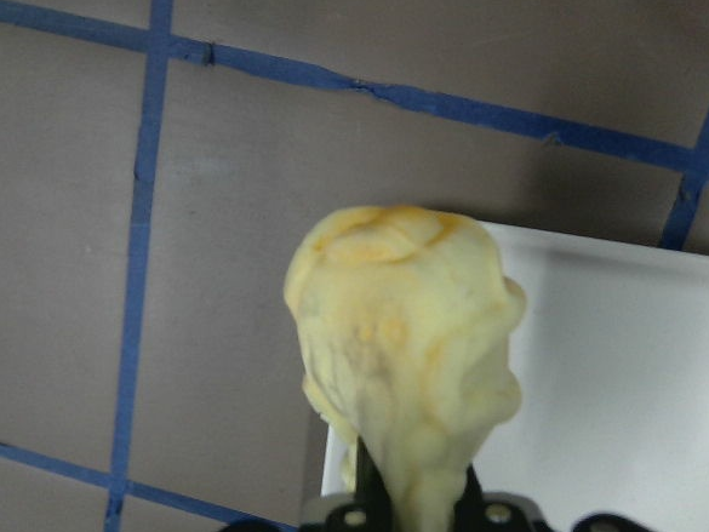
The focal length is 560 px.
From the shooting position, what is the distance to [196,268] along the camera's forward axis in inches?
10.87

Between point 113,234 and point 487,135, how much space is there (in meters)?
0.183

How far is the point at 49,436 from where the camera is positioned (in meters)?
0.318

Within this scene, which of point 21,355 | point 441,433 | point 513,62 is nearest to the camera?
point 441,433

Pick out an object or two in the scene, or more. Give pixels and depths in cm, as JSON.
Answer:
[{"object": "bread", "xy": [396, 342], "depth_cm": 14.4}]

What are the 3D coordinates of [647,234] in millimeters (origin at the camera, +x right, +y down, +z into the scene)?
(126, -14, 239)

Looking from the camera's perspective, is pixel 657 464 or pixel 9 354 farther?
pixel 9 354

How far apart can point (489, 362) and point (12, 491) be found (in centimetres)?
31.7

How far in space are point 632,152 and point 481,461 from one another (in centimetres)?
16.0

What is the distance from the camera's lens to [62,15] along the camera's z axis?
0.253 meters

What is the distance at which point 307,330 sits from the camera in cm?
15.9

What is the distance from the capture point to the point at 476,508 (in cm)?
11.7

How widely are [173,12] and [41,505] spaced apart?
0.285 meters

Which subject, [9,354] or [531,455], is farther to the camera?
[9,354]

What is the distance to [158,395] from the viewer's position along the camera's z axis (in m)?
0.299

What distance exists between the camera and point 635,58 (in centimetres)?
22.2

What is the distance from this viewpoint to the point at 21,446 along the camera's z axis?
0.323 meters

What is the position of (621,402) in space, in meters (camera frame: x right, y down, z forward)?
(0.124, 0.064, 0.259)
